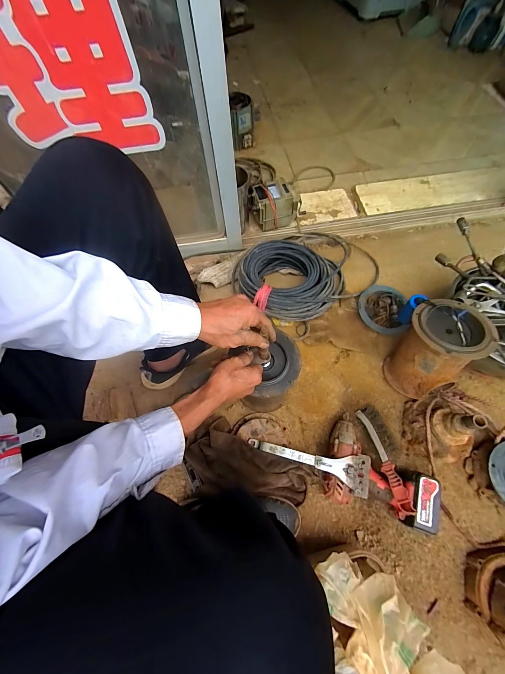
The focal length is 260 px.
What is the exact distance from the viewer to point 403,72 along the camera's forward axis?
1.414m

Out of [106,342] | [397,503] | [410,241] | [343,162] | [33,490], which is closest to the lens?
[33,490]

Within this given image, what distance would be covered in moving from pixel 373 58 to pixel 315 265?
160.1cm

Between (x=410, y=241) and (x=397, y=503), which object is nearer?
(x=397, y=503)

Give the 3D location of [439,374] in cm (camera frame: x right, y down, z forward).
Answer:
(41.3, 8.2, 58.1)

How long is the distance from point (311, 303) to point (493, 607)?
709mm

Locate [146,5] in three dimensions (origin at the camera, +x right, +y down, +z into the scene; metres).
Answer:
(-0.431, -1.350, 1.076)

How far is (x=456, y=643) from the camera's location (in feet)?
1.703

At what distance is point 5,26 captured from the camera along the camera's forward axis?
460 millimetres

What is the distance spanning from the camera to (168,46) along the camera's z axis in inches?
44.11

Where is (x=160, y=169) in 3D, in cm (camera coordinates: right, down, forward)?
(-25.9, -47.3, 74.7)

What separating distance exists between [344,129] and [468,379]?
123.5 centimetres

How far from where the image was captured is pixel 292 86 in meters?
1.446

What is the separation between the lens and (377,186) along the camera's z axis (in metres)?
1.111

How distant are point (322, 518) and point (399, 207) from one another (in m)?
1.128

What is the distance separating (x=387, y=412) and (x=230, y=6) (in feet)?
7.373

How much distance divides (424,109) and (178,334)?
5.765 feet

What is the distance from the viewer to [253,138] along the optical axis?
1219 mm

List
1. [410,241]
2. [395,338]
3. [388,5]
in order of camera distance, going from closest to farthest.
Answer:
[395,338], [410,241], [388,5]

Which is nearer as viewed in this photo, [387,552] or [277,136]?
[387,552]

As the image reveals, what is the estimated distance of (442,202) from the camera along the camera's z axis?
1068mm

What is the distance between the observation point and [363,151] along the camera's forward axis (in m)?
1.203

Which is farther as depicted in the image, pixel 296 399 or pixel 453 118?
pixel 453 118
